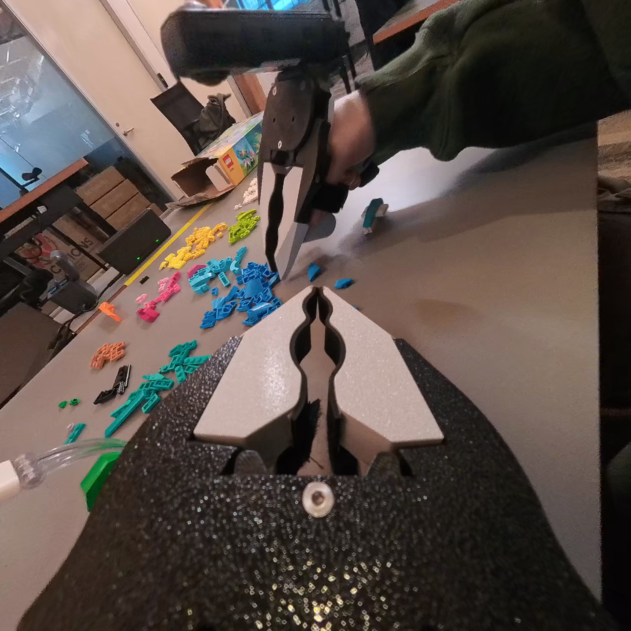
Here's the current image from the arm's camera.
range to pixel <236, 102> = 4.394 m
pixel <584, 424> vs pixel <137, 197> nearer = Pixel <584, 424>
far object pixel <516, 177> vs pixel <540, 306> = Pixel <516, 177>
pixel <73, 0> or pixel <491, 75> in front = Pixel <491, 75>
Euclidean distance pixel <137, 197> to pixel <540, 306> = 4.422 m
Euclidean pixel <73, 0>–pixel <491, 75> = 4.854 m
